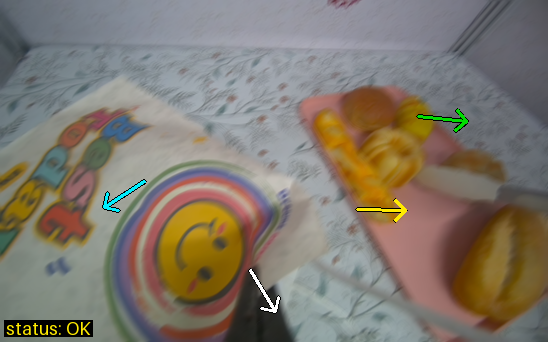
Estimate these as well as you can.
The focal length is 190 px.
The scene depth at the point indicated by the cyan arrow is 5.6 inches.
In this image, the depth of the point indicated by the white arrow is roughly 2.7 inches.
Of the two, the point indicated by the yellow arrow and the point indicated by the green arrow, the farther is the point indicated by the green arrow.
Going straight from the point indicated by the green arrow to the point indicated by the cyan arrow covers 25.6 inches.
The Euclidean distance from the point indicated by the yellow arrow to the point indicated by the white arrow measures 12.1 inches.
